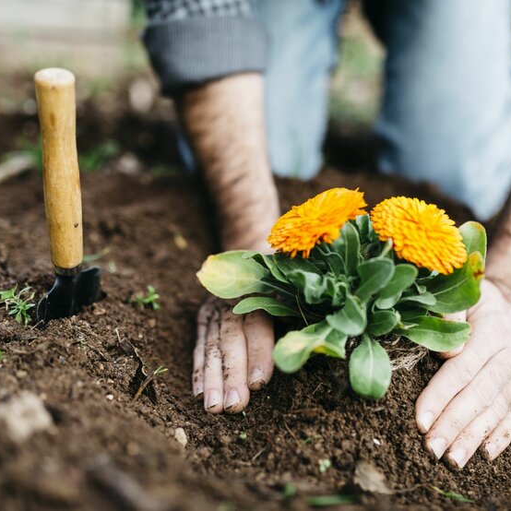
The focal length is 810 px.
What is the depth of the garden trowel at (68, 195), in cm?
47.8
